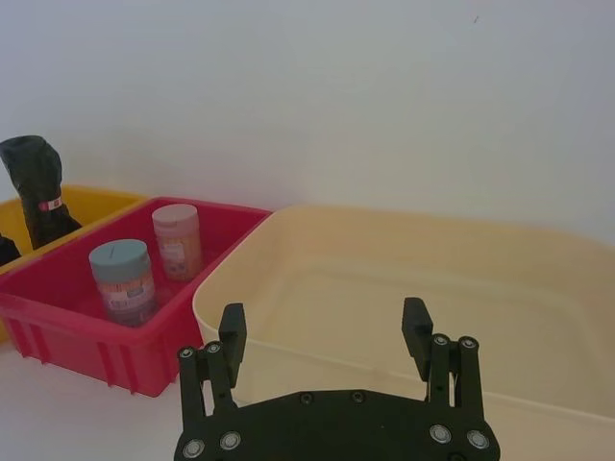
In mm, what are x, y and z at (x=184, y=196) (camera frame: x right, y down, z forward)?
(-173, -48, 525)

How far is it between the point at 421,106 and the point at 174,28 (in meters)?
0.292

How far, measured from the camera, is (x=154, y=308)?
0.370 meters

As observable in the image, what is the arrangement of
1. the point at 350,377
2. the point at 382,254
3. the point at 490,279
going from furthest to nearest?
1. the point at 382,254
2. the point at 490,279
3. the point at 350,377

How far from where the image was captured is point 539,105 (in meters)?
0.352

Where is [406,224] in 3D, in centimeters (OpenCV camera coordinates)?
(11.3, -0.8, 43.8)

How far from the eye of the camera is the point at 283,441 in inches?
3.98

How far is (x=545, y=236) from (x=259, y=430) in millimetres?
389

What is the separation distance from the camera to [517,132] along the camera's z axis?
1.205ft

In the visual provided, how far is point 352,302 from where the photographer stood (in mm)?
416

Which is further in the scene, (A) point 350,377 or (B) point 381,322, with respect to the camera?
(B) point 381,322

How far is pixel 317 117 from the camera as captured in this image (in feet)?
1.398

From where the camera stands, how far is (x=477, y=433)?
10.1cm

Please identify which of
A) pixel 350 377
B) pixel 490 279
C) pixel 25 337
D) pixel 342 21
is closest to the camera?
pixel 350 377

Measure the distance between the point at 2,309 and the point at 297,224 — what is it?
0.962ft

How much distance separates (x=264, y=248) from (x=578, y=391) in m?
0.313

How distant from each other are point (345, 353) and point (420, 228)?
17.4 cm

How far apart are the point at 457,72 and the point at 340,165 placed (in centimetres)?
15.4

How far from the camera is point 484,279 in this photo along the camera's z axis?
1.379ft

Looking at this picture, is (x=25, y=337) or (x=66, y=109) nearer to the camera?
(x=25, y=337)

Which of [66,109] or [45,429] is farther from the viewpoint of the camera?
[66,109]

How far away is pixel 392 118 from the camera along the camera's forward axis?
15.82 inches

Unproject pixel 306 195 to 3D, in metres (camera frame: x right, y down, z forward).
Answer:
(-0.004, -0.044, 0.472)
